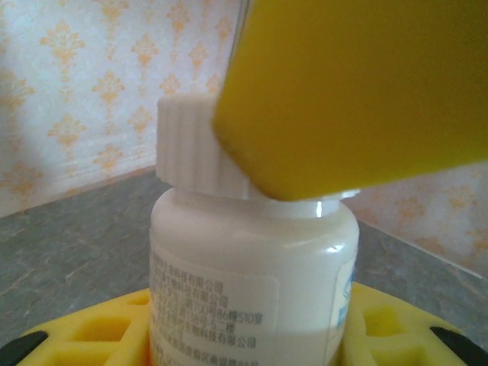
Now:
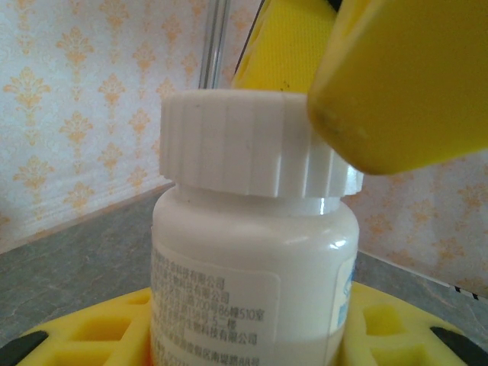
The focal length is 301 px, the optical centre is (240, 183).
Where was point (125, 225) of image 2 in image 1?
[152, 189]
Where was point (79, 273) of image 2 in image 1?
[107, 231]
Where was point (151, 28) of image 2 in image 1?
out of view
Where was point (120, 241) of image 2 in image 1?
[146, 204]
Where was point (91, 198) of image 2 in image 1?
[120, 161]
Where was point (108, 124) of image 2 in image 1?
[140, 86]
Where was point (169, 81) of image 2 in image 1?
[202, 46]
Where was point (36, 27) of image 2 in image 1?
out of view
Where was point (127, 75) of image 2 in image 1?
[161, 36]
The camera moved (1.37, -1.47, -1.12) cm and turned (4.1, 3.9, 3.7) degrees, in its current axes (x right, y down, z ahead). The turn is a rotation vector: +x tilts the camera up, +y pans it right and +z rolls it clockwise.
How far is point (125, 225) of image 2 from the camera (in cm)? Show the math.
Same point in image 1: (152, 189)
Lens distortion: small
Without the rotation = (152, 189) rotated by (-4.1, -3.9, -3.7) degrees = (130, 218)
Parallax in y = 218 - 225 = -7 px, too small to triangulate
Depth by eye ≈ 54.3 cm
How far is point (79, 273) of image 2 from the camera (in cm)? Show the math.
Same point in image 1: (107, 231)
Lens distortion: small
Without the rotation = (107, 231) rotated by (-4.1, -3.9, -3.7) degrees = (84, 265)
Parallax in y = 265 - 273 = -8 px, too small to triangulate
Depth by eye ≈ 41.2 cm
